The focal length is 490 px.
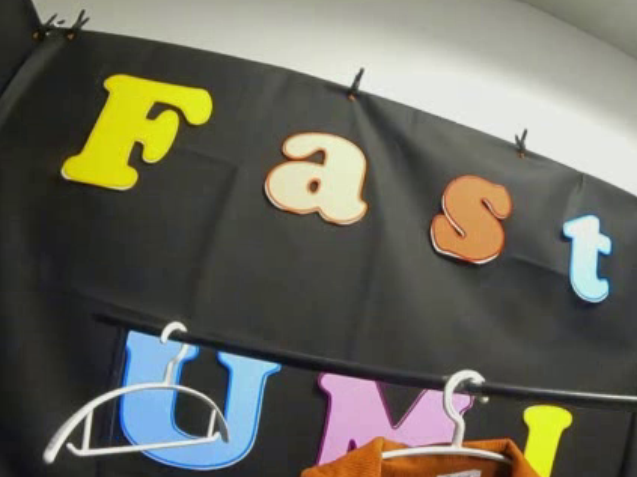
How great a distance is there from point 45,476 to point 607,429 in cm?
133.8

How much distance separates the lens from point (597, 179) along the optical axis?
49.09 inches

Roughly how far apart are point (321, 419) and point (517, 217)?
740 mm

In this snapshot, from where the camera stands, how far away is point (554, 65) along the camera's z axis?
73.84 inches

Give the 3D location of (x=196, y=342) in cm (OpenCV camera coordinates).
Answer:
(-16.3, 14.9, 60.5)

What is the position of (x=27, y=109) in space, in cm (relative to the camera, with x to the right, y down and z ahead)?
(-75.0, -38.4, 102.4)

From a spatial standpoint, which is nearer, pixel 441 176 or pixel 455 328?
pixel 455 328

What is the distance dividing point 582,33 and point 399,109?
1.520 m

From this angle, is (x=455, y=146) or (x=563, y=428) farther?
(x=455, y=146)

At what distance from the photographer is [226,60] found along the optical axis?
3.892 ft

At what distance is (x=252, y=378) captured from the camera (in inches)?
35.90

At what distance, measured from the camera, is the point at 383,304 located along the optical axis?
1021 millimetres

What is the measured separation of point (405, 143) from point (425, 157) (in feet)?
0.210

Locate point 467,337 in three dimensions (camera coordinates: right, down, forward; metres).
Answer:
(0.333, 0.253, 1.024)

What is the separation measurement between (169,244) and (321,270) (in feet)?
1.082

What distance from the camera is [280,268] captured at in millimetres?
1008

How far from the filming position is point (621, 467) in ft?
3.081

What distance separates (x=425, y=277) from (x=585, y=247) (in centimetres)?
45.7

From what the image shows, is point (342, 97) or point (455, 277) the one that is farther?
point (342, 97)

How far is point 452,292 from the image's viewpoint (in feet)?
3.471

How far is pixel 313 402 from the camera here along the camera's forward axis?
91.6cm
